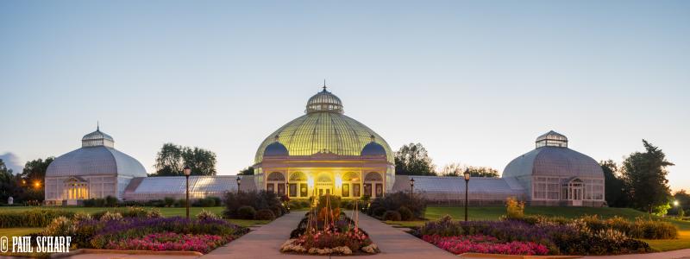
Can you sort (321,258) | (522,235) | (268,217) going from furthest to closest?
(268,217) → (522,235) → (321,258)

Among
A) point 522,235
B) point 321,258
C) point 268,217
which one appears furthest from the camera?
point 268,217

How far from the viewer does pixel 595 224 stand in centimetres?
3559

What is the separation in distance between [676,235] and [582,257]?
1335 cm

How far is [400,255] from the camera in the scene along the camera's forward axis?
24234mm

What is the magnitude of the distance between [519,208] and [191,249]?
30084 mm

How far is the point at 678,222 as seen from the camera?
202 feet

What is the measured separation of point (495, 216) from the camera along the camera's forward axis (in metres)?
68.4

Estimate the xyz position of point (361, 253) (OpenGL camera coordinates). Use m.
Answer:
(0.56, -4.15, -24.66)

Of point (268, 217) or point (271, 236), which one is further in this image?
point (268, 217)

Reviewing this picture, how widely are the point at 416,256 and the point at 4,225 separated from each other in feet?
82.1

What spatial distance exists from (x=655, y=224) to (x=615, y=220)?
1.95 metres

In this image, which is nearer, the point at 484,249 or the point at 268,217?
the point at 484,249

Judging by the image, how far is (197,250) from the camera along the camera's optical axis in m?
24.5

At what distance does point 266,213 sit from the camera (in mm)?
49438

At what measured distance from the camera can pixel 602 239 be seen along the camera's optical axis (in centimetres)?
2675

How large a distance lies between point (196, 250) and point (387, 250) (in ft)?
21.8

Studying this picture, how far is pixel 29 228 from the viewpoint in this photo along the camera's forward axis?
124 ft

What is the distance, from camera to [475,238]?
28469mm

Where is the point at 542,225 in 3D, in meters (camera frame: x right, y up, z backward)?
(8.48, -4.14, -31.62)

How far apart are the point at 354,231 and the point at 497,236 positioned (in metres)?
6.14

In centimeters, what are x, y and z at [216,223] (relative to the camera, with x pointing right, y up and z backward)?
(-553, -404, -3175)

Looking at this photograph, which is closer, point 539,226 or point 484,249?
point 484,249
